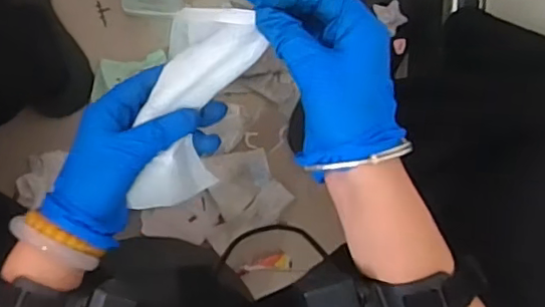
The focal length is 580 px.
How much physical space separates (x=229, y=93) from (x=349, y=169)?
48.0cm

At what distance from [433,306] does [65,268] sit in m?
0.229

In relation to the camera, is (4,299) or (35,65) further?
(35,65)

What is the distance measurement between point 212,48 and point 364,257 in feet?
0.527

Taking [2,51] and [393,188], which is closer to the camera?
[393,188]

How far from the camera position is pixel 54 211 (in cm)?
36.8

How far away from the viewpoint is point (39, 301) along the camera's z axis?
36.2 cm

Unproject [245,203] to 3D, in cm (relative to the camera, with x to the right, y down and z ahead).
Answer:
(-3.8, 6.6, 79.0)

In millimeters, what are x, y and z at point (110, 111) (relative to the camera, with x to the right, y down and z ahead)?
(-112, -29, 392)

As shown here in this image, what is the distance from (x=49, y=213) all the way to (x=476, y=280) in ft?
0.853

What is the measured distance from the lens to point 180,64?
0.384 meters

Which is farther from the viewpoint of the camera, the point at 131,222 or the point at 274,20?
the point at 131,222

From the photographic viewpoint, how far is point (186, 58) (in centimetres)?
38.3

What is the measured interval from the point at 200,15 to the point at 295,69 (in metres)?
0.087

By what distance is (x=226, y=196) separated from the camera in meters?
0.792

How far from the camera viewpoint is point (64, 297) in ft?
1.246

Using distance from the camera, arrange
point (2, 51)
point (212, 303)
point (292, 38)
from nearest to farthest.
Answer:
point (292, 38), point (212, 303), point (2, 51)

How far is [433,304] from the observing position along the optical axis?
35.0cm

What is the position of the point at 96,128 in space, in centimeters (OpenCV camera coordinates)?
(-12.0, -1.6, 38.5)

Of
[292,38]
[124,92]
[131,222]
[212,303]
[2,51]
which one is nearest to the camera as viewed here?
[292,38]

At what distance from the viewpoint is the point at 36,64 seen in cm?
66.5

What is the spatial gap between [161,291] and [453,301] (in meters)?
0.295

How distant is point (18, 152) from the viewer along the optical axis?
2.052ft
